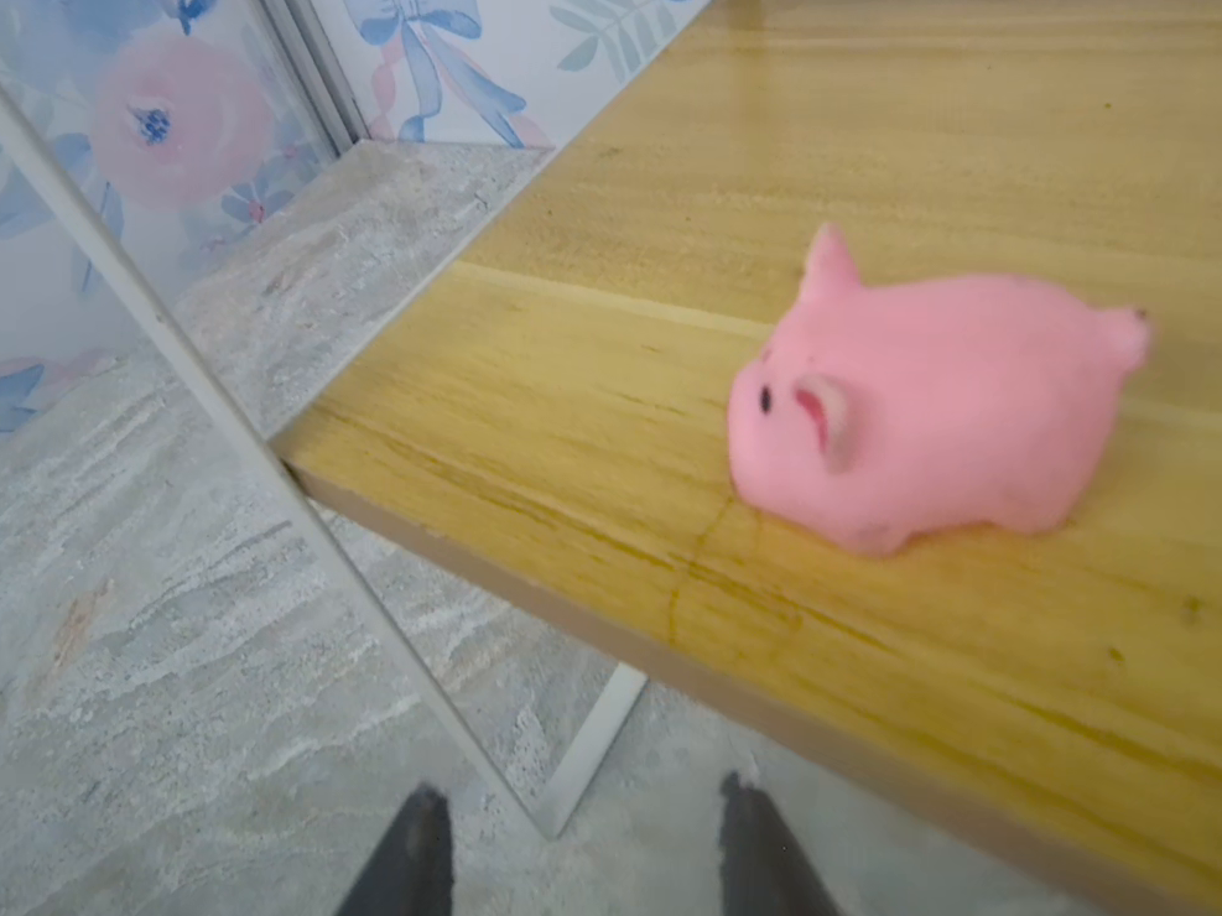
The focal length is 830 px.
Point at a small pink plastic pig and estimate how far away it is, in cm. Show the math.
Location: (926, 405)
Edges: (882, 553), (969, 277)
Apparent size = √((969 − 882)² + (553 − 277)²) = 289 px
Physical size ≈ 3.4 cm
Distance = focal length × physical size ÷ apparent size = 830 × 3.4 ÷ 289 = 9.8 cm
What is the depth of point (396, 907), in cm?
7.4
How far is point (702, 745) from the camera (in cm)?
26.7
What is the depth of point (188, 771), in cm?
31.6
